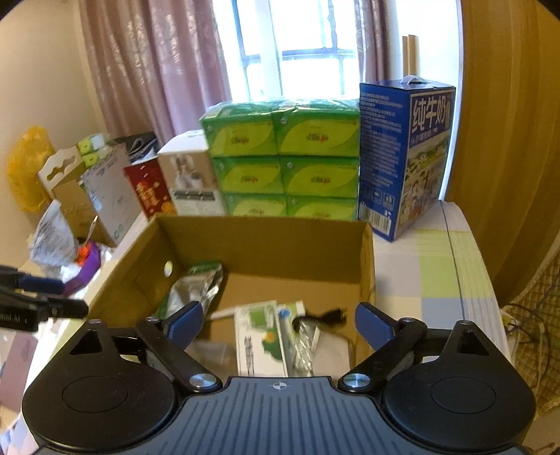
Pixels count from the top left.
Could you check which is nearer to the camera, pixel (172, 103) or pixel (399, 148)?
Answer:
Pixel (399, 148).
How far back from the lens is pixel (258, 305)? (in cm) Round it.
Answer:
33 centimeters.
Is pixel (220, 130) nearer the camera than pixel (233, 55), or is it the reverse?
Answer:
Pixel (220, 130).
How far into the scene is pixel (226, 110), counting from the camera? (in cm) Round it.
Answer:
40 centimeters.
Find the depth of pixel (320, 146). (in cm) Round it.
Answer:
38 centimeters.
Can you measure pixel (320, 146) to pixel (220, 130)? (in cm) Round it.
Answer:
17 centimeters.
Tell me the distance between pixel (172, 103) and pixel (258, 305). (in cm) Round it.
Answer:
141 centimeters.
